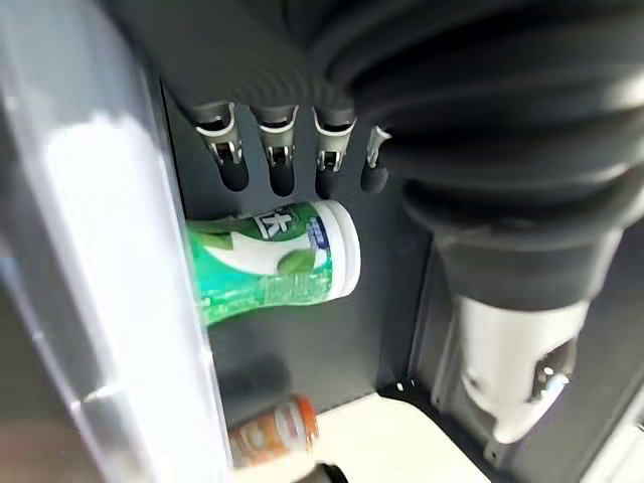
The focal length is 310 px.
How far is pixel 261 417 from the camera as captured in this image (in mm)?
422

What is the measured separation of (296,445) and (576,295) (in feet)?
1.367

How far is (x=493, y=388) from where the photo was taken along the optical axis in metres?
0.070

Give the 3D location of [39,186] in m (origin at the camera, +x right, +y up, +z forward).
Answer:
(-0.071, 0.018, 0.077)

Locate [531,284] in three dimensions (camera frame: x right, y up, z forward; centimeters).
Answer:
(3.7, -0.5, 5.8)

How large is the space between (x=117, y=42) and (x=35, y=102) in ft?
0.128

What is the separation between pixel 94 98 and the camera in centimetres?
8.8

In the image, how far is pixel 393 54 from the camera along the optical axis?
5.1cm

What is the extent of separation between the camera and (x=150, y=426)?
119 mm

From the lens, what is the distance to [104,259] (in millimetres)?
77

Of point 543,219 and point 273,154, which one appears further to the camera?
point 273,154

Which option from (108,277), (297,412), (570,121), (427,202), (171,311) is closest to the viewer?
(570,121)

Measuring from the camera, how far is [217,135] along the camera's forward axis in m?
0.133

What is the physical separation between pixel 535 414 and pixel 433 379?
517mm

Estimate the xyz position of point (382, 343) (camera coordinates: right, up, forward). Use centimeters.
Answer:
(9.1, -14.1, 52.6)

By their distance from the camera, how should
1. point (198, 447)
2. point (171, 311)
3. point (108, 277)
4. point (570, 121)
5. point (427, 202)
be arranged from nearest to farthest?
point (570, 121)
point (427, 202)
point (108, 277)
point (171, 311)
point (198, 447)

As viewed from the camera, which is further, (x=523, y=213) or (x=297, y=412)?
(x=297, y=412)

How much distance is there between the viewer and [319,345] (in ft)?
1.529

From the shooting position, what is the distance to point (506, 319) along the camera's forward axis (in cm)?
6.4

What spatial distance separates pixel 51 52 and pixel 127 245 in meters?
0.048

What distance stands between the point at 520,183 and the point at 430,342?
1.728 ft

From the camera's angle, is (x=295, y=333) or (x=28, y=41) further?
(x=295, y=333)

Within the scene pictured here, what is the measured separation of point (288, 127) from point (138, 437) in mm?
133
